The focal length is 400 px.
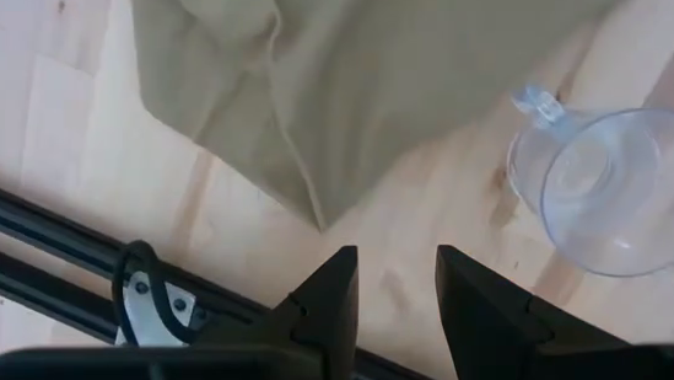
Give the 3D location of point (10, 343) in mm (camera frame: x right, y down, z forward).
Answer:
(-285, 135, 361)

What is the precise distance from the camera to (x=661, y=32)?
221mm

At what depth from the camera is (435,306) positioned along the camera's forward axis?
28.5 cm

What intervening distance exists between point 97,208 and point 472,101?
0.286 meters

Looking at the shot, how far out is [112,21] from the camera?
0.279m

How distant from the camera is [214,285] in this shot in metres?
0.311

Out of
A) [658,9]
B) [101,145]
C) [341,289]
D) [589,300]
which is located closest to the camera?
[341,289]

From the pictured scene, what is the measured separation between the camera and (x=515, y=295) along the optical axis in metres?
0.072

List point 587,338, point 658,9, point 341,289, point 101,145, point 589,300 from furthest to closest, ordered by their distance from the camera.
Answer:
1. point 101,145
2. point 589,300
3. point 658,9
4. point 341,289
5. point 587,338

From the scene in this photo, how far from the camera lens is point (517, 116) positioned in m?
0.245

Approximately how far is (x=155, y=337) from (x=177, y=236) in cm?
7.3

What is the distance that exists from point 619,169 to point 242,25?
0.823 ft

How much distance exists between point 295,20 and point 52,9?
7.34 inches

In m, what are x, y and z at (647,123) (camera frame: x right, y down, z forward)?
(0.193, -0.041, 0.233)

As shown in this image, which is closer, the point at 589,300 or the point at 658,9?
the point at 658,9

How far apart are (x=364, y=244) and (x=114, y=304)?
7.47 inches

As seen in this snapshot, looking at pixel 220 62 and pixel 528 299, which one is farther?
pixel 220 62

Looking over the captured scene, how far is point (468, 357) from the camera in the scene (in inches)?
3.15

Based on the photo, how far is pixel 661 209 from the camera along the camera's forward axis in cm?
24.3

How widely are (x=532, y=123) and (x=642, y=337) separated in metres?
0.174

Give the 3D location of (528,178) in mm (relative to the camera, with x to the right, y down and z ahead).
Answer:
(126, -7, 253)

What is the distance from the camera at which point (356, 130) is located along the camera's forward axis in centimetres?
24.2
